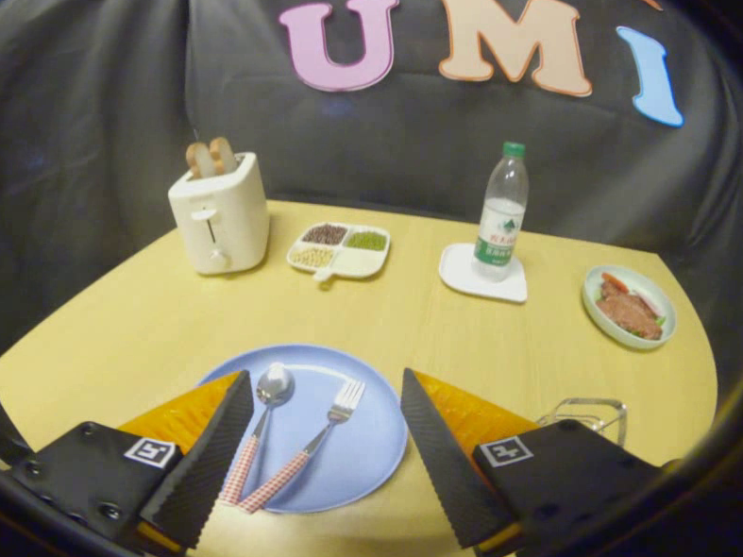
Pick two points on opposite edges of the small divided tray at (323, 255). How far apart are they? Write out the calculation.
Actual span ≈ 16.7 cm
Edge pixels: (288, 252), (387, 252)
Span in pixels = 387 - 288 = 99 px
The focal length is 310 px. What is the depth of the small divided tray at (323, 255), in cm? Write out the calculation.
Distance = focal length × actual span / span in pixels = 310 × 16.7 / 99 = 52.3 cm
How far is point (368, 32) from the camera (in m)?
0.494
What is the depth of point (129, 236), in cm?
78.3
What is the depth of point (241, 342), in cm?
35.7
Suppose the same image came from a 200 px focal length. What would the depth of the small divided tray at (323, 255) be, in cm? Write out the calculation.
Distance = focal length × actual span / span in pixels = 200 × 16.7 / 99 = 33.7 cm
